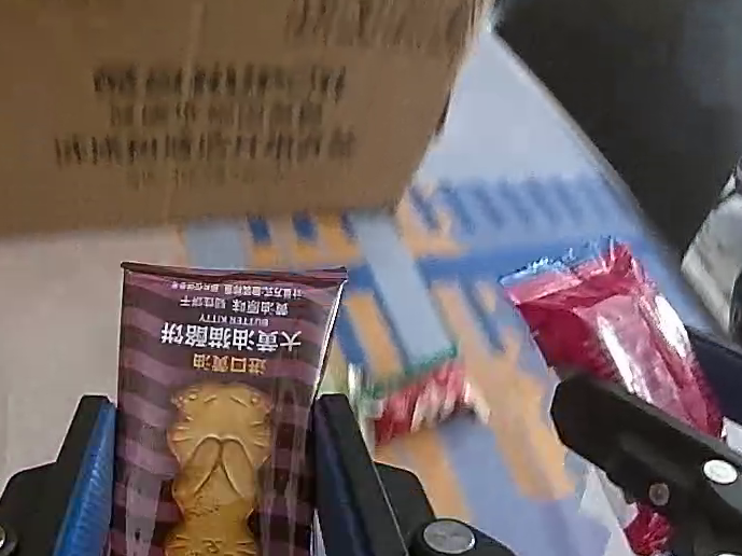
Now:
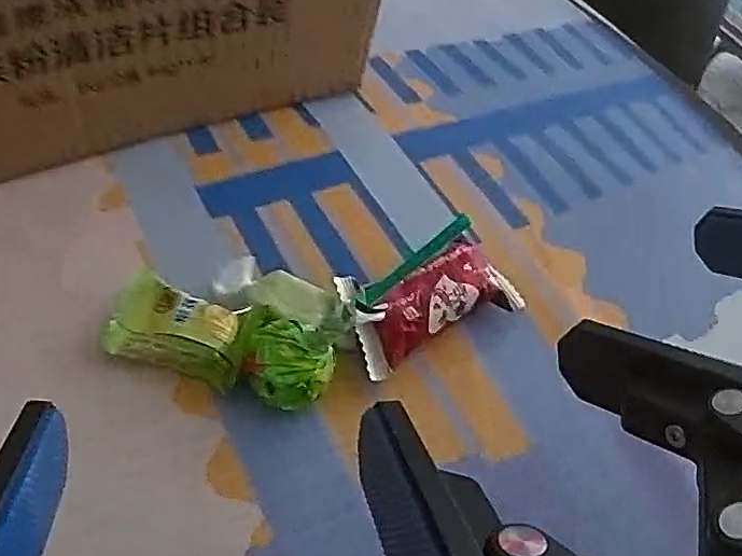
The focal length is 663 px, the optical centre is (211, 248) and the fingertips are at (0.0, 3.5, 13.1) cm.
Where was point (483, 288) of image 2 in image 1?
[458, 401]
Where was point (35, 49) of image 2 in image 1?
[150, 138]
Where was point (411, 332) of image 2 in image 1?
[398, 424]
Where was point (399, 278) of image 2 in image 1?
[396, 381]
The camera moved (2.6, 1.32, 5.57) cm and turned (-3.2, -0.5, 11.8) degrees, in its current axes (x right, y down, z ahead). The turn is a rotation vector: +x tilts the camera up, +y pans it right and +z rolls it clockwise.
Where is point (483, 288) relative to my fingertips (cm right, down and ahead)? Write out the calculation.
In image 1: (458, 401)
Lens distortion: too large to triangulate
Depth by eye ≈ 19.7 cm
Right of the camera ≈ 8.6 cm
Down from the camera ≈ 1.3 cm
Offset = (right, down, depth) - fingertips = (8.6, 1.3, 19.7) - (0.0, 3.5, 13.1) = (8.6, -2.2, 6.6) cm
Between the fingers? no
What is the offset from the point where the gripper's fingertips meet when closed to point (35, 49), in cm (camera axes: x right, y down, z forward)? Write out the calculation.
In image 1: (150, 138)
Lens distortion: too large to triangulate
Depth by eye ≈ 20.9 cm
Right of the camera ≈ -5.9 cm
Down from the camera ≈ -6.6 cm
Offset = (right, down, depth) - fingertips = (-5.9, -6.6, 20.9) - (0.0, 3.5, 13.1) = (-5.9, -10.1, 7.8) cm
Between the fingers? no
